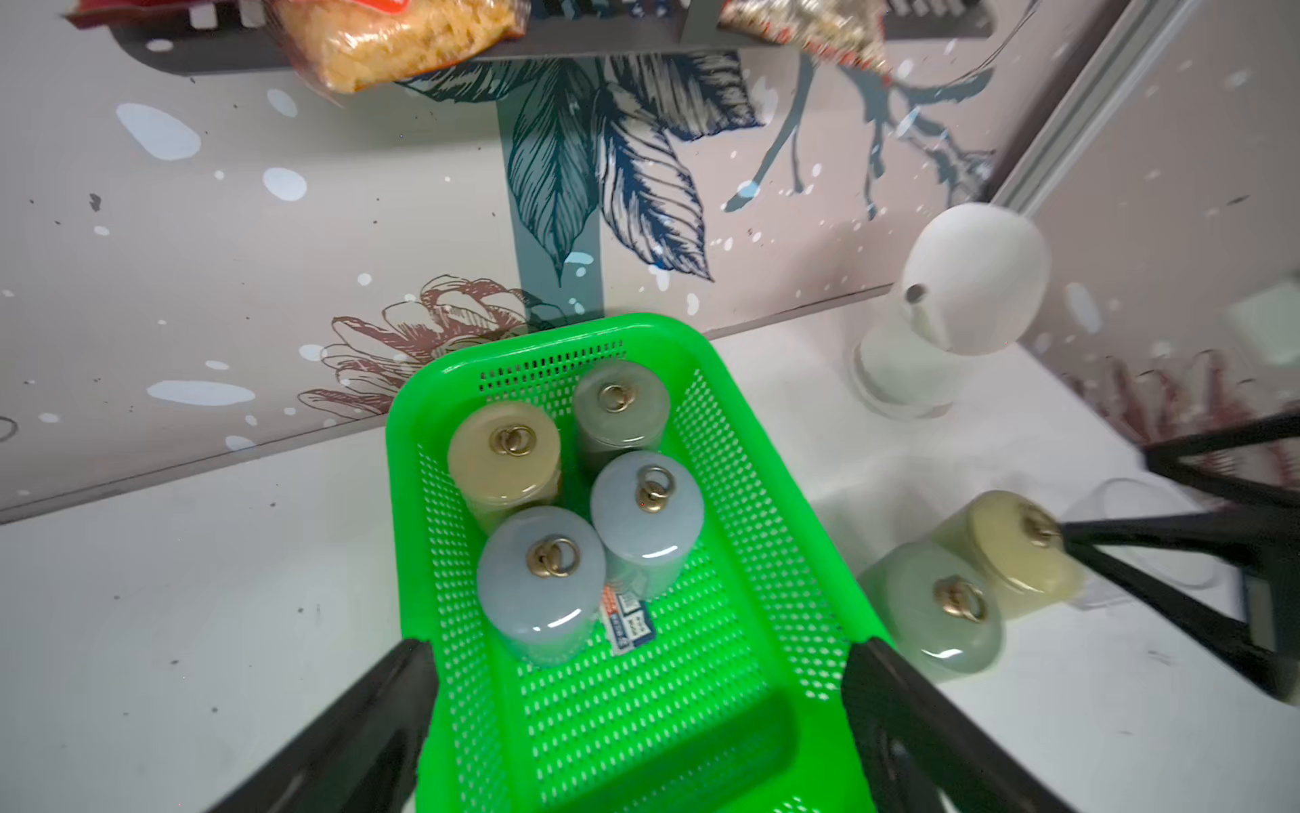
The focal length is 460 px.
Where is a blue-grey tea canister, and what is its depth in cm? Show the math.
Pixel: (544, 554)
Opposite edges: (477, 571), (600, 598)
Size in the image = √((600 − 477)² + (598 − 571)²) = 126 px
Physical size ≈ 7.7 cm
Depth = focal length × physical size ÷ size in the image = 460 × 7.7 ÷ 126 = 28.1 cm
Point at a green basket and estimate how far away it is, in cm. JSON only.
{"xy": [706, 721], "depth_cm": 32.2}
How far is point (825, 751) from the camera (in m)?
0.297
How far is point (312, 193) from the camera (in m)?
0.328
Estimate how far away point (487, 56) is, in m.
0.170
